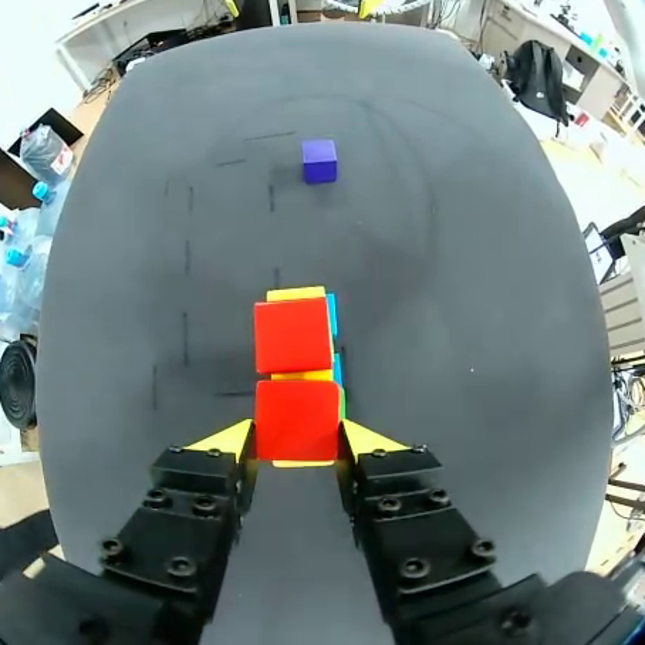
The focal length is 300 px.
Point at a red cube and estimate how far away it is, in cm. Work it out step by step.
Location: (296, 415)
Edges: (256, 420), (340, 422)
Apparent size = sqrt((340 - 256)^2 + (422 - 420)^2) = 84 px
Physical size: about 3.1 cm
Distance from the camera = focal length * physical size / apparent size = 300 * 3.1 / 84 = 11.1 cm
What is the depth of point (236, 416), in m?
0.227
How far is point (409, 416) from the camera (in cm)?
21.4
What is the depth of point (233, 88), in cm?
32.9
